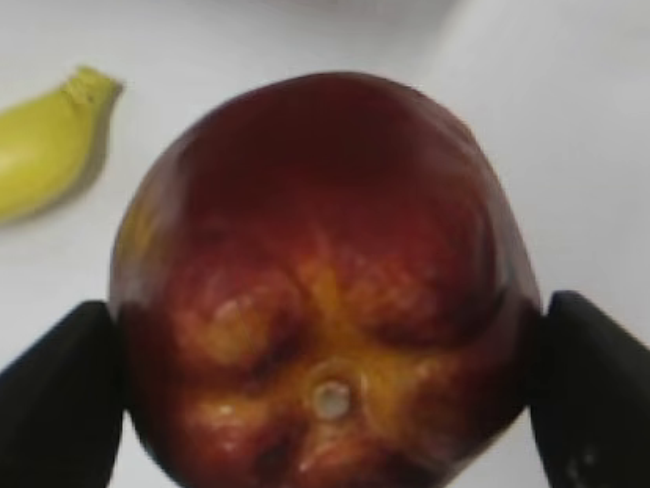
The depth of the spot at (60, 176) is 27.4 centimetres.
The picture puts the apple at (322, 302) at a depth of 9.5 centimetres.
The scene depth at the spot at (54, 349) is 10.1 centimetres.
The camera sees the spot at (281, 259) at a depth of 9.4 centimetres.
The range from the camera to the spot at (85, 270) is 29.4 centimetres.
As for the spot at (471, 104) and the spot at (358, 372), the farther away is the spot at (471, 104).
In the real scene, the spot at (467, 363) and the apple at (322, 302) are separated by 2.1 centimetres, point to point.
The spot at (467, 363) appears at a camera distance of 10.0 centimetres.
